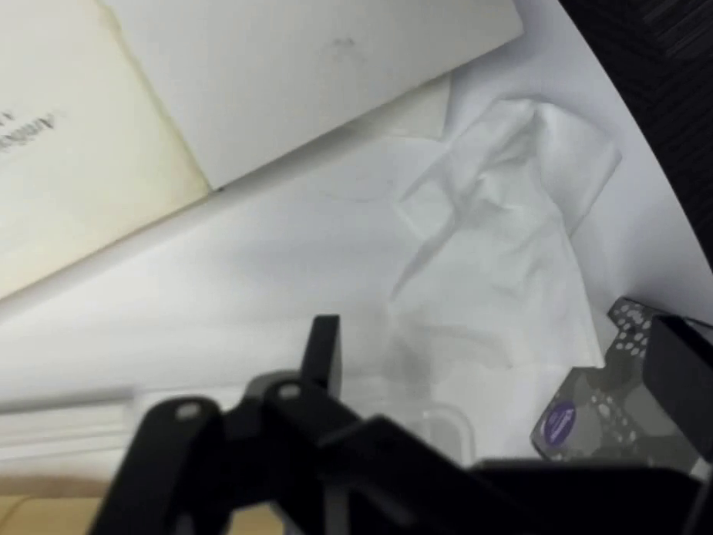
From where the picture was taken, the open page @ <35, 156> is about 0.290 m away.
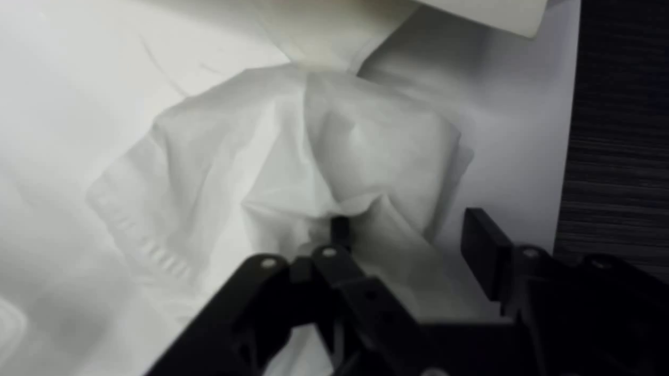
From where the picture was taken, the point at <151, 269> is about 0.149 m away.
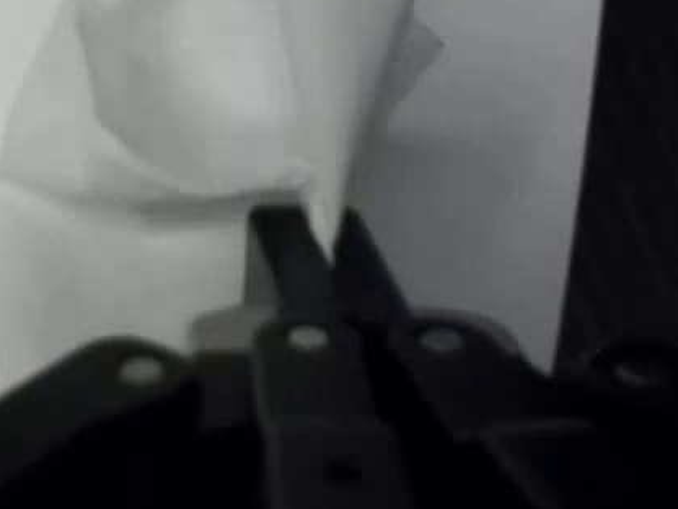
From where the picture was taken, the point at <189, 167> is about 0.163 m away.
